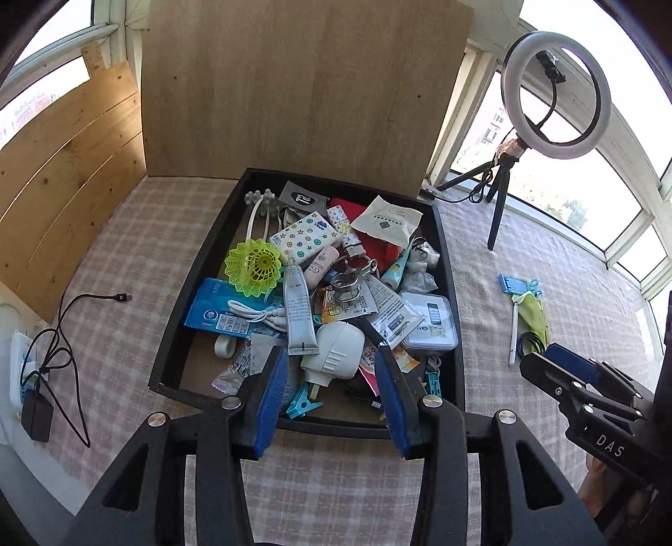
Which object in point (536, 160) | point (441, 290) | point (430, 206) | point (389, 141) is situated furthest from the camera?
point (536, 160)

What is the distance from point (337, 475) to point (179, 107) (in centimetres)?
59.0

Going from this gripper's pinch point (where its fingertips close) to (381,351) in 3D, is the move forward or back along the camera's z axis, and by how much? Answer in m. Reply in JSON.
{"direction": "back", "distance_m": 0.023}

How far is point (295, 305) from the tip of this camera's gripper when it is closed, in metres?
0.124

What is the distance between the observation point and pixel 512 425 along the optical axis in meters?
0.056

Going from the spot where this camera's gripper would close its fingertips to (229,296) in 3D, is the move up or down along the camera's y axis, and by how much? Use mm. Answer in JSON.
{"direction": "up", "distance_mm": 22}

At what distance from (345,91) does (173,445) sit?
43.0cm

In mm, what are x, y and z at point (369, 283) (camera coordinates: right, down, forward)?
(44, -1, 301)

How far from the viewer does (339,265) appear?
12.30 inches

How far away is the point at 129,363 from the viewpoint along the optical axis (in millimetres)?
232

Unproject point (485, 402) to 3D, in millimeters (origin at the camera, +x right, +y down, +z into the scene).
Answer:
(205, 157, 274)

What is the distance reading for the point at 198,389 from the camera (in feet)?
0.780

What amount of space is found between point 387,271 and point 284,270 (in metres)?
0.124

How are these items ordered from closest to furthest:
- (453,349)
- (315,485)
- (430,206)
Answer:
(315,485) < (453,349) < (430,206)

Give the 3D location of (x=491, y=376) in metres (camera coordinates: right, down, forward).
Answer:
(0.223, 0.128, 0.296)

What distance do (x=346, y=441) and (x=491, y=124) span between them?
2.065ft

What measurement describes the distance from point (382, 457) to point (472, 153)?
605mm

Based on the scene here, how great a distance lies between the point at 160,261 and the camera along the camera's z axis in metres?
0.312

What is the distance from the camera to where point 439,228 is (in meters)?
0.363

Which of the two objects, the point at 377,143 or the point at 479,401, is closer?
the point at 479,401

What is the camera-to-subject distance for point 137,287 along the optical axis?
0.936 ft

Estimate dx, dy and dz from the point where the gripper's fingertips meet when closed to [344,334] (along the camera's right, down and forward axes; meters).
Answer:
(0.012, 0.012, 0.109)

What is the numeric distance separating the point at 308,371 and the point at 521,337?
342 millimetres

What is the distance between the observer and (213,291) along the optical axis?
0.880 ft

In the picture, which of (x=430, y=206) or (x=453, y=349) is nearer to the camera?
(x=453, y=349)

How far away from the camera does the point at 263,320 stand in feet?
0.828

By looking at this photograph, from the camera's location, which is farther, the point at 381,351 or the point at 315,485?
the point at 315,485
